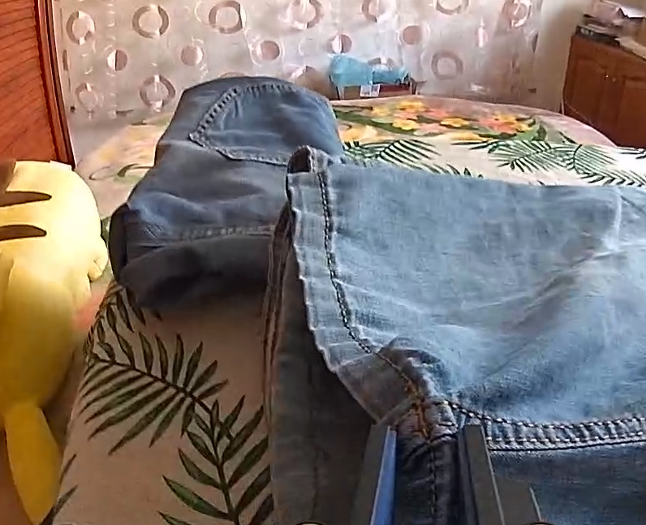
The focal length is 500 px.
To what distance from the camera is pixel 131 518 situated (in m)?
0.175

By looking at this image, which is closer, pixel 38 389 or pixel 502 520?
pixel 502 520

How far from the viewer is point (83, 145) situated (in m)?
2.102

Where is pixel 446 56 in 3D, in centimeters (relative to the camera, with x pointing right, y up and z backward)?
(51.0, 93.2, -205.6)

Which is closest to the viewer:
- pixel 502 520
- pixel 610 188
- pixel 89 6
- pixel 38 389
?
pixel 502 520

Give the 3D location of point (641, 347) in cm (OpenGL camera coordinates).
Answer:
(13.4, -3.4, -17.9)

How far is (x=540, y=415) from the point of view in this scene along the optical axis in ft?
0.455

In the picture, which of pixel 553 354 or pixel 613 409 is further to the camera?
pixel 553 354

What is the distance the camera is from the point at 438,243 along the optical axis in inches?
9.61

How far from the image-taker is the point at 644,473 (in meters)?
0.126

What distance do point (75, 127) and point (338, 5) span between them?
4.173 feet

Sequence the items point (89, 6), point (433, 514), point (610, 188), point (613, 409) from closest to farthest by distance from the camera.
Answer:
point (433, 514) < point (613, 409) < point (610, 188) < point (89, 6)

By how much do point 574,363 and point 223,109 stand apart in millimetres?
349

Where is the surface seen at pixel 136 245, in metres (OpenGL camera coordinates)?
(-0.100, 0.011, -0.254)

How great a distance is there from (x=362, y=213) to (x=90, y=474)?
6.83 inches

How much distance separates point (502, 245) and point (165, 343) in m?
0.188

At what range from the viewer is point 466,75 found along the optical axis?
82.60 inches

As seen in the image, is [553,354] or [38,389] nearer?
[553,354]

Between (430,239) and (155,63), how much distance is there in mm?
2074

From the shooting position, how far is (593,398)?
0.148m

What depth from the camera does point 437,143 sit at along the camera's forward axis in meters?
0.488

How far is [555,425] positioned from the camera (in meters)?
0.134

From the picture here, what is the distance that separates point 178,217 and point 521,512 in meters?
0.236
